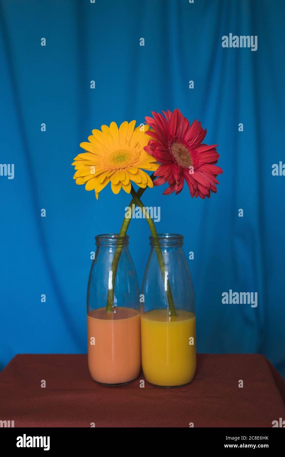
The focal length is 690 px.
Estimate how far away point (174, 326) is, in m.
0.78
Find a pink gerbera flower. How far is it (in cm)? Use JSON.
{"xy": [182, 154], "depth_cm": 77.2}
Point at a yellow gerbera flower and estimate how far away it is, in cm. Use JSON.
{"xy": [115, 159], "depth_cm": 76.6}
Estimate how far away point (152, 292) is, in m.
0.80
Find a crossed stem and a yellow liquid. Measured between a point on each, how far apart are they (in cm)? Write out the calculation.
Crossed stem: at (156, 248), depth ≈ 78.9 cm
Yellow liquid: at (168, 347), depth ≈ 78.0 cm
Gap across the image ≈ 11.2 cm
Depth gap = 78.9 − 78.0 = 0.9 cm
Distance = √(gap across the image² + depth gap²) = √(11.2² + 0.9²) = 11.2 cm
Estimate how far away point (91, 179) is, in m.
0.76
